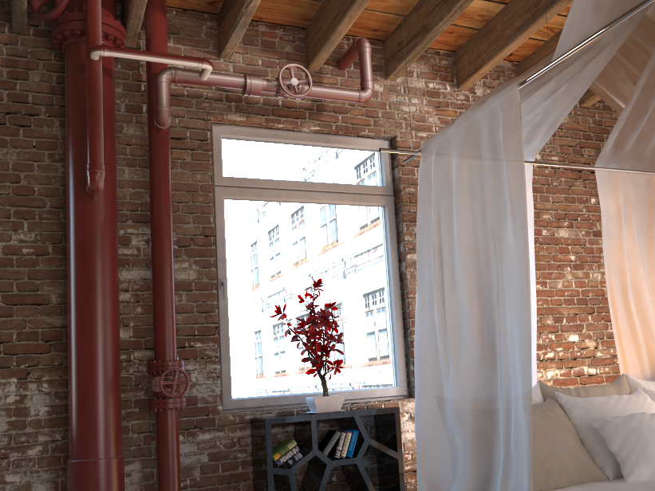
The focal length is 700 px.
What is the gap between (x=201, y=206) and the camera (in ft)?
14.1

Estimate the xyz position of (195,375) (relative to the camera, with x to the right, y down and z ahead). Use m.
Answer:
(-0.76, 0.75, 4.09)

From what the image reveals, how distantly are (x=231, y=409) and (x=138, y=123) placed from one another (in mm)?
1790

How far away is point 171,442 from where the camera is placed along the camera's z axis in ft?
12.2

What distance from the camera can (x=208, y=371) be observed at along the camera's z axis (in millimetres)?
4116

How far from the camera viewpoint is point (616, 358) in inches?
208

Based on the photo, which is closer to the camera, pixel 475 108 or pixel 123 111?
pixel 475 108

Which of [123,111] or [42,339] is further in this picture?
[123,111]

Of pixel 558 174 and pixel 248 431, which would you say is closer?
pixel 248 431

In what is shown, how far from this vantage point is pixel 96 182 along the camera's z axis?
3.65 metres

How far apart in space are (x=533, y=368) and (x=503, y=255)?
3.26ft

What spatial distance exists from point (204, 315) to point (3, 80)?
5.58 feet

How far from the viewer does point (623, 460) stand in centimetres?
298

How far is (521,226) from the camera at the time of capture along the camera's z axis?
263 centimetres

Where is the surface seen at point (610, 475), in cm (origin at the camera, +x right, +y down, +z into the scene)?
(126, 102, 300)

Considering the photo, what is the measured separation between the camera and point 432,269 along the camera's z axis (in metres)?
3.17

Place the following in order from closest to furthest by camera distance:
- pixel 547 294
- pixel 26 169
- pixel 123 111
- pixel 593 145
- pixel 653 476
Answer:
pixel 653 476 → pixel 26 169 → pixel 123 111 → pixel 547 294 → pixel 593 145

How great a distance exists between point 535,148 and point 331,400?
71.3 inches

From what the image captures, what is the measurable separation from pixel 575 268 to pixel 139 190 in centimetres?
323

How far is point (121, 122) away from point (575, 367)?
3.57 metres

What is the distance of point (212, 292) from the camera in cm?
422

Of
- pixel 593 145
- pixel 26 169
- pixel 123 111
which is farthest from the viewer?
pixel 593 145

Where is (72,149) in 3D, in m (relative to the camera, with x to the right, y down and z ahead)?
(-1.34, -0.50, 3.83)
